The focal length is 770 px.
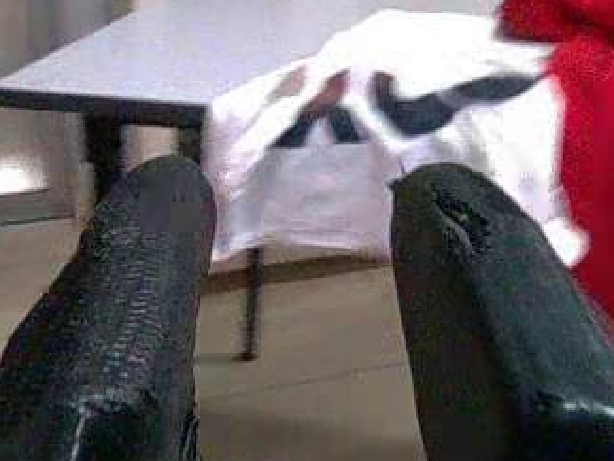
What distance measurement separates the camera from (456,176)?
0.289ft

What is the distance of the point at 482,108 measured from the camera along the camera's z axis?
48.7 cm

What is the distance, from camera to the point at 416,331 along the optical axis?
90 mm

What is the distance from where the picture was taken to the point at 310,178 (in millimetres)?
525

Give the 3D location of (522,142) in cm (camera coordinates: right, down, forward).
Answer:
(13.0, -5.4, 47.6)

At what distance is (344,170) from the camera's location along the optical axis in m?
0.515

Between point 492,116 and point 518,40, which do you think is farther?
point 518,40

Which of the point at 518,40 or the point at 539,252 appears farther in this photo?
the point at 518,40

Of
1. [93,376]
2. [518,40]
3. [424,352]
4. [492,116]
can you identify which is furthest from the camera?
[518,40]

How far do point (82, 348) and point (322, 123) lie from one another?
1.519ft

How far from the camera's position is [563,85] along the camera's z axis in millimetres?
496

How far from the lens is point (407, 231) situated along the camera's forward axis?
0.094m

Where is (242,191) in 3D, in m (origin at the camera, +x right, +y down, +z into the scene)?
(-0.046, -0.027, 0.540)

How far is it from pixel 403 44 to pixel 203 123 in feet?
0.636

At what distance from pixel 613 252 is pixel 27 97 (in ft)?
1.388

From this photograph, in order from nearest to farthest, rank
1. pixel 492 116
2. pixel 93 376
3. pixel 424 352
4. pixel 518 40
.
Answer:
pixel 93 376 → pixel 424 352 → pixel 492 116 → pixel 518 40

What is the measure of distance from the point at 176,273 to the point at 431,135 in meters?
0.435

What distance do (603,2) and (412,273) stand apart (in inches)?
24.15

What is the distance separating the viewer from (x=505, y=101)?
1.595ft

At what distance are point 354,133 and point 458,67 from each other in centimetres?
10.8

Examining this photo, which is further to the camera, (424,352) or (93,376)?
(424,352)

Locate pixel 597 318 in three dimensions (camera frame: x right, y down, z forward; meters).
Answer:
(0.025, 0.007, 0.069)

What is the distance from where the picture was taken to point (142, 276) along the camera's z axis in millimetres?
70
